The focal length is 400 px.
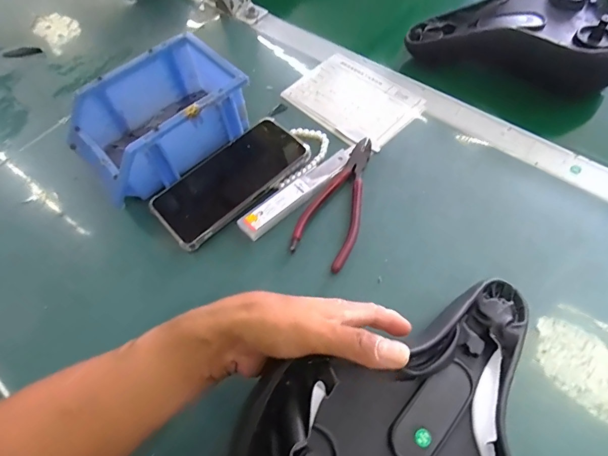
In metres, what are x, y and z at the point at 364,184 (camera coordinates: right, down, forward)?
(0.062, -0.045, 0.419)

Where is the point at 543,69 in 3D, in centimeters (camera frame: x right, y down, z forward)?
(30.1, -20.0, 50.8)

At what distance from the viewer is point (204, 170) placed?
1.474 ft

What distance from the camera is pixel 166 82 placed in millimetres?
484

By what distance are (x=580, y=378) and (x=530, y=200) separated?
170 millimetres

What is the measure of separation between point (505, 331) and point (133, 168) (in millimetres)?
353

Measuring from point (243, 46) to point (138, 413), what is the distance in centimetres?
52.2

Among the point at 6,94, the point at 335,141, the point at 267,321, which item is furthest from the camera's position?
the point at 6,94

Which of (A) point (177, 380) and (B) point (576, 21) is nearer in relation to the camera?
(A) point (177, 380)

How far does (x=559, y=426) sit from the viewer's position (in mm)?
304

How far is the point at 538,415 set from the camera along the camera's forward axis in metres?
0.308

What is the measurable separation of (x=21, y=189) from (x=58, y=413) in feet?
1.040

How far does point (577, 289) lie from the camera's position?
36.2 cm

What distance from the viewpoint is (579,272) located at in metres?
0.370

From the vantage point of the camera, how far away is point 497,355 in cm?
29.1

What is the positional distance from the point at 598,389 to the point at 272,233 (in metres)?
0.298

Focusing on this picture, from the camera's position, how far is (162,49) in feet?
1.492

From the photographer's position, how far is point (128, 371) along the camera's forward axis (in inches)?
9.90

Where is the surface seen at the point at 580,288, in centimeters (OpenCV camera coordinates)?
(24.9, 5.4, 36.3)

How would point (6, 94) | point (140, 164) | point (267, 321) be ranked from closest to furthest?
point (267, 321), point (140, 164), point (6, 94)

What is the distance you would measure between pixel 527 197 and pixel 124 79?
1.463 ft

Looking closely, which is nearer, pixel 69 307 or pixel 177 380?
pixel 177 380

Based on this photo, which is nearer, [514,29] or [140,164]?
[140,164]
